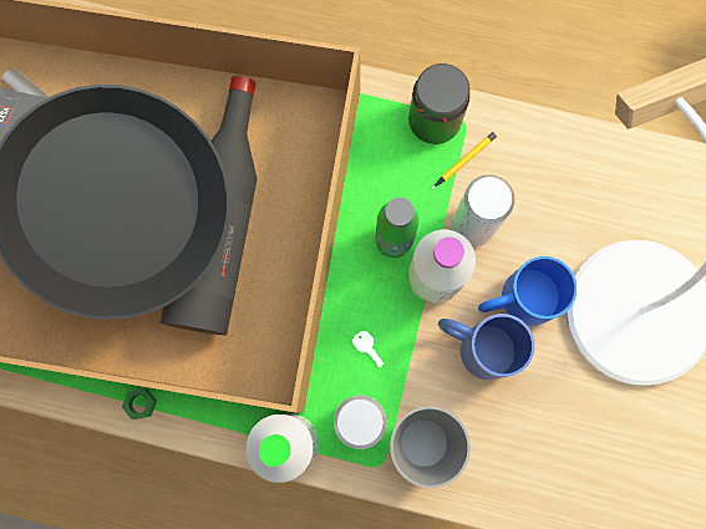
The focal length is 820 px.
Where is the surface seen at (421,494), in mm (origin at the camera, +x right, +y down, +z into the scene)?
(78, 262, 939)

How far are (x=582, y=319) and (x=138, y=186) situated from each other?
1.710ft

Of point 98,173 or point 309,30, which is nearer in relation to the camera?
point 98,173

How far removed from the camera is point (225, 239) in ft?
3.011

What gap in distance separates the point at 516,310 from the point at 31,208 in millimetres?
533

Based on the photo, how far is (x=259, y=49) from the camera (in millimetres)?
938

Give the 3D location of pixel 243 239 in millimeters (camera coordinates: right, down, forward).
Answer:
(-126, -29, 942)

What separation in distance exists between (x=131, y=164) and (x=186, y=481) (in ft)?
3.127

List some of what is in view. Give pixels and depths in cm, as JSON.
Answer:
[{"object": "bottle", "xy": [282, 447], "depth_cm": 79.4}, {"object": "can", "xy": [360, 422], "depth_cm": 82.1}]

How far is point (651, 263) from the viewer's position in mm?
963

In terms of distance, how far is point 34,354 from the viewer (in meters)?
0.967

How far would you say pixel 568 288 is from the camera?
36.37 inches

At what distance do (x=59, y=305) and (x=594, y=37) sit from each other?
138.6 centimetres

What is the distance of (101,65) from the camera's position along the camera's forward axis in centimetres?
102.8

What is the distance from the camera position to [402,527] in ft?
5.366

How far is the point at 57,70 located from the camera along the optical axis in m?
1.027
